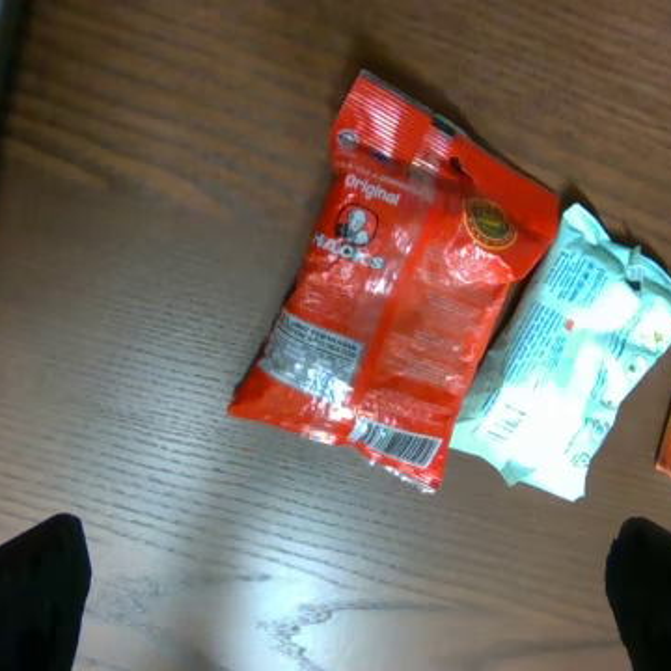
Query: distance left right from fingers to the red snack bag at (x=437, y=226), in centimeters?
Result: 4.1 to the right
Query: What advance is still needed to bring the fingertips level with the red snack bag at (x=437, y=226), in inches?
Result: 7.2
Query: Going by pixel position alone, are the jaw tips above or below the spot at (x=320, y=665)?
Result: above
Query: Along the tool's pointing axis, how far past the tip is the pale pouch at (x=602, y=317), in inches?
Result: 7.4
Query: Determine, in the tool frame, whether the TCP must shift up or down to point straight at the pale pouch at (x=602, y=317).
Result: down
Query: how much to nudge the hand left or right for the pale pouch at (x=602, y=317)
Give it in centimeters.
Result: 12.2 to the right
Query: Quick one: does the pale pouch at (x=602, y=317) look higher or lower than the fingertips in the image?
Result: higher
